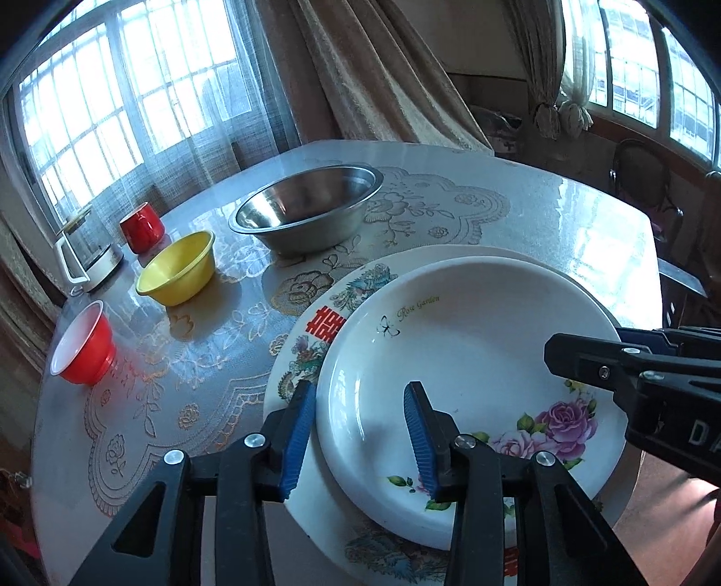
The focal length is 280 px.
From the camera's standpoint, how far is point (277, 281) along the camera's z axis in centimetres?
25.8

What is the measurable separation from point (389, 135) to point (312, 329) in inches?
39.82

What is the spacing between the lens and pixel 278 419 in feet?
0.295

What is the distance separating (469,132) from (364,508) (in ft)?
5.361

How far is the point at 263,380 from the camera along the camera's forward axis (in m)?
0.181

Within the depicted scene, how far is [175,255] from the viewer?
304 mm

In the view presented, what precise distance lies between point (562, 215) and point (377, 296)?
0.297m

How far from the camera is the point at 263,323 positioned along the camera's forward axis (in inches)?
8.67

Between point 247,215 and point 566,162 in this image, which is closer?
point 247,215

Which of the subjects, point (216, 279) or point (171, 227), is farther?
point (171, 227)

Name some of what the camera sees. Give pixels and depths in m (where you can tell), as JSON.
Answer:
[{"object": "white rose plate", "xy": [469, 361], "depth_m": 0.143}, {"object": "big patterned plate", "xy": [316, 333], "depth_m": 0.153}, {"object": "white handle", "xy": [62, 254]}, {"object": "steel bowl", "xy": [307, 212]}, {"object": "red mug", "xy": [142, 227], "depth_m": 0.404}, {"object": "yellow bowl", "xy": [178, 268]}]

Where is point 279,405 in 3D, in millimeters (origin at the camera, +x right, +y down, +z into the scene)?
(-37, 43, 123)

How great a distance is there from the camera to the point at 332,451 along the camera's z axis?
104mm

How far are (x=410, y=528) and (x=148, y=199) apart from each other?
1.177 metres

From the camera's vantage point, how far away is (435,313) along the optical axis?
0.514 feet

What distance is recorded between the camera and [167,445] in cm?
15.1

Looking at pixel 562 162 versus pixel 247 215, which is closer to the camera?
pixel 247 215

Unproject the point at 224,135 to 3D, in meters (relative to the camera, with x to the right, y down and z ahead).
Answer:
(-0.516, -0.692, 0.808)
